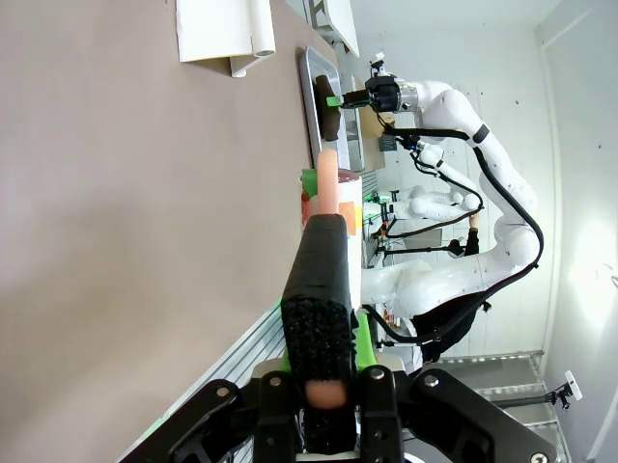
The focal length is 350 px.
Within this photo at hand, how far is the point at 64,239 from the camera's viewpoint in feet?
0.694

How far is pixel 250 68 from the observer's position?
1.636ft

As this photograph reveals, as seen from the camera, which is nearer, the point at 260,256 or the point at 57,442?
the point at 57,442

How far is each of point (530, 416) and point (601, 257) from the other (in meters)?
2.155

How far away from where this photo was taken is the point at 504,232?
30.09 inches

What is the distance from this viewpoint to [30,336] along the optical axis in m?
0.176

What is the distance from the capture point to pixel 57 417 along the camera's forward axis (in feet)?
0.604

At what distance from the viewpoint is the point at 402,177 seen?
373.2cm

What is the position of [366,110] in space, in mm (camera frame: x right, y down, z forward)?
(329, -904, 2125)

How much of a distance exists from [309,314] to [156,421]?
0.283 m

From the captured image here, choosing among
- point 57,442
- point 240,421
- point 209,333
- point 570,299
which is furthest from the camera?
point 570,299

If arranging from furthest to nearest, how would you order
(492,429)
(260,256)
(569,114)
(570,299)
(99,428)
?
(570,299)
(569,114)
(260,256)
(99,428)
(492,429)

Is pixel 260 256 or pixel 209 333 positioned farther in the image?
pixel 260 256

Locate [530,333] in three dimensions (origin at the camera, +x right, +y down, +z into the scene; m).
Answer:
(2.970, 1.156, 4.109)

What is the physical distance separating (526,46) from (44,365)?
15.676ft

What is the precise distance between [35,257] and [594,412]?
402.2 centimetres

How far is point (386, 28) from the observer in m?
3.694

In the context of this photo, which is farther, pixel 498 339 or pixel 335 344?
pixel 498 339

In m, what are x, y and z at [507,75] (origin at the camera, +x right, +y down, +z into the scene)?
(2.292, -2.083, 3.380)

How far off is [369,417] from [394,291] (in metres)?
0.964

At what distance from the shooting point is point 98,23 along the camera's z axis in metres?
0.219

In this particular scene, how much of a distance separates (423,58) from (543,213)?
239.8 centimetres

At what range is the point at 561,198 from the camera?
3479 millimetres
